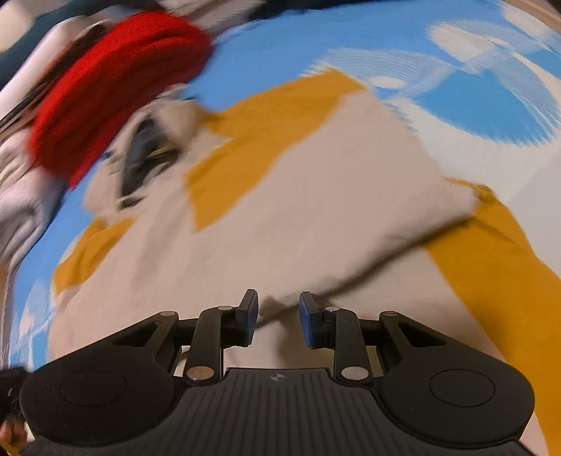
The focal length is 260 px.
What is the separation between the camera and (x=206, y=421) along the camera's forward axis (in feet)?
0.134

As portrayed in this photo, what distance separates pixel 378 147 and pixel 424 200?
0.211 ft

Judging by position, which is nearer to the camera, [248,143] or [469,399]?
[469,399]

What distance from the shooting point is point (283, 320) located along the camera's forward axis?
0.628ft

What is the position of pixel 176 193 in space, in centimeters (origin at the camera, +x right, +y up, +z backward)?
(-12.8, 5.4, -30.8)

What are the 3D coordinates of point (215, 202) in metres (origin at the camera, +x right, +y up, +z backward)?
(-0.065, 0.035, -0.266)

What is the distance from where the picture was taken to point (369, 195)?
0.615ft

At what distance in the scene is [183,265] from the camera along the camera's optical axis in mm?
255

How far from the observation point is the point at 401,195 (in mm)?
174

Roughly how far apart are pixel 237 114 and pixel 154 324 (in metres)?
0.337

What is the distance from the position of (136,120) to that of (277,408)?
530 mm

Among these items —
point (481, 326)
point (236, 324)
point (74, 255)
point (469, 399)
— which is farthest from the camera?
point (74, 255)

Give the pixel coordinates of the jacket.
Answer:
(315,210)

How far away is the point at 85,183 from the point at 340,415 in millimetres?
772

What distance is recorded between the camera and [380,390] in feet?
0.164

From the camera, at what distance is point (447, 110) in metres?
0.228

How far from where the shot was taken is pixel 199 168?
0.970ft

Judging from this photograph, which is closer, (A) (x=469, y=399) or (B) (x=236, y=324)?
(A) (x=469, y=399)
